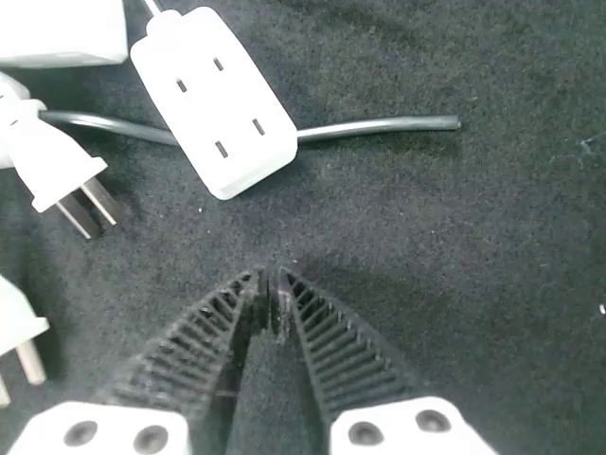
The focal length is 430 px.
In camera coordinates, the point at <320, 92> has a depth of 5.5 in.
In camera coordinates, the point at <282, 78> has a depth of 5.5 in.
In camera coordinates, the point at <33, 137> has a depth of 4.9 in.
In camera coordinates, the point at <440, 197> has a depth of 5.3 in.
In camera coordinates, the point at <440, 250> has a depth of 5.3 in.
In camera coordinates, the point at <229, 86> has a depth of 4.6 in.
